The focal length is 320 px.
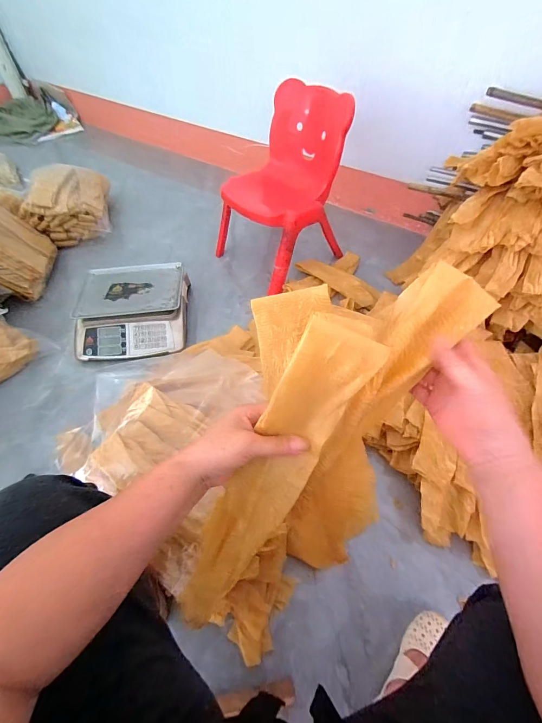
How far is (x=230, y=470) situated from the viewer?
13.06 inches

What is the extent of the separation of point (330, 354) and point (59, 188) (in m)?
1.542

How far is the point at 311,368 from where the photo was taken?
11.57 inches

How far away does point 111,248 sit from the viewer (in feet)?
4.430

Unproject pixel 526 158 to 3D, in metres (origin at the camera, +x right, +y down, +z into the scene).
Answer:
(0.602, -0.479, 0.763)

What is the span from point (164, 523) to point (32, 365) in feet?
3.168

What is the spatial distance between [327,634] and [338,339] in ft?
2.116

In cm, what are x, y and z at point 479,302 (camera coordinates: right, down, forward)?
(20.2, -5.7, 31.2)

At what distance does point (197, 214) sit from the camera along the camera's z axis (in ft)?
4.857

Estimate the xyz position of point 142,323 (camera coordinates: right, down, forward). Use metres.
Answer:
(-0.405, -0.119, 1.021)

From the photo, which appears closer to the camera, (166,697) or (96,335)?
(166,697)

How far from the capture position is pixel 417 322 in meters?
0.324

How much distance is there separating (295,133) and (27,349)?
1.103m

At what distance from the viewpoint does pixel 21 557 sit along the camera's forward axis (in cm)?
26.8

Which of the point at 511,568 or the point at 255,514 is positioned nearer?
the point at 511,568

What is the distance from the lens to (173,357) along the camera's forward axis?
877mm

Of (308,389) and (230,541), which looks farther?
(230,541)

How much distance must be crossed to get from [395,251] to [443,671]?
1.288m

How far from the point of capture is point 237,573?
360 millimetres

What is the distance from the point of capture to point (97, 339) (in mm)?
1007

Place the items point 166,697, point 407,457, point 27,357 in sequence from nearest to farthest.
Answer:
point 166,697, point 407,457, point 27,357

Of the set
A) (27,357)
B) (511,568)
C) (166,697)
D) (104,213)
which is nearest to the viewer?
(511,568)

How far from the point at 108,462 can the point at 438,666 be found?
1.931 ft
